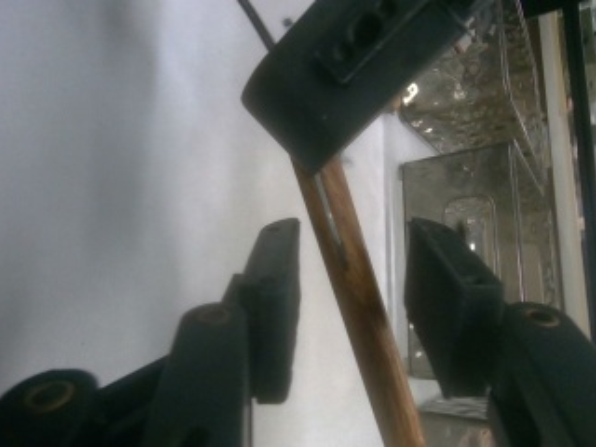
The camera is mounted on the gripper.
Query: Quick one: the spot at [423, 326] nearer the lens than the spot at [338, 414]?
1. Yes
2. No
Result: 1
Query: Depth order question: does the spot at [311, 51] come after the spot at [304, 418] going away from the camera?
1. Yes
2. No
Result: 2
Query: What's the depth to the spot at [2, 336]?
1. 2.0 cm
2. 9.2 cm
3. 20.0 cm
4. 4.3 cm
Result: 2
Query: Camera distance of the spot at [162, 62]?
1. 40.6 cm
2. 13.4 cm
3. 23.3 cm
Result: 2
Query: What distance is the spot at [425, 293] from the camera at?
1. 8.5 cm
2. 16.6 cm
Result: 1
